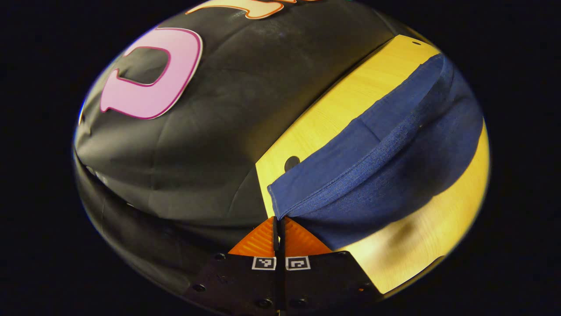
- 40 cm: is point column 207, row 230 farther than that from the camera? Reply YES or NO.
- YES
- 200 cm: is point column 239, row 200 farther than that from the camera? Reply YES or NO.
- NO
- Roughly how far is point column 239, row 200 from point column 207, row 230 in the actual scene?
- 25.8 cm
